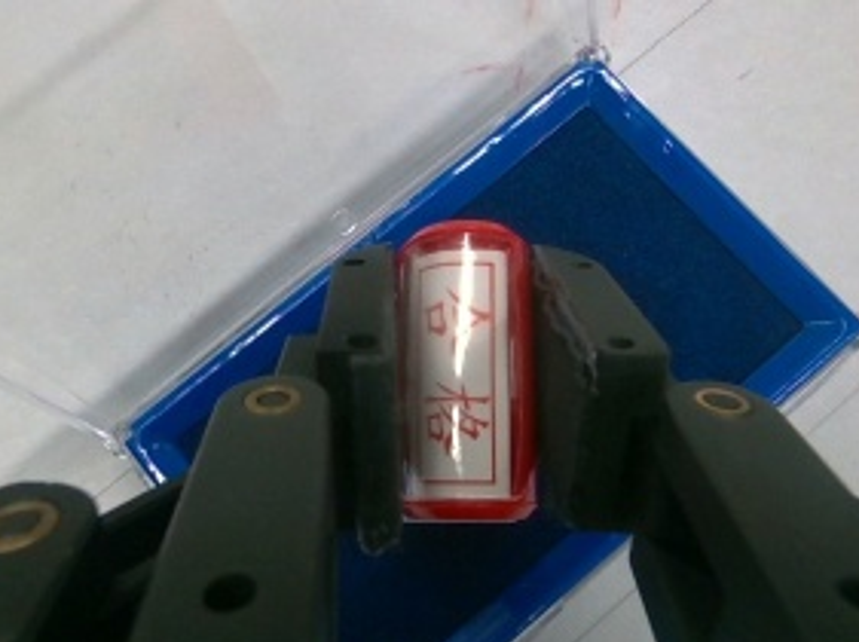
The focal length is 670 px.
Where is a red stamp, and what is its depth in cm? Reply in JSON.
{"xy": [463, 374], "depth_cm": 10.2}
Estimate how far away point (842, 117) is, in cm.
15.8
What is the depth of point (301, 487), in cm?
6.6
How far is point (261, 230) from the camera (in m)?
0.161
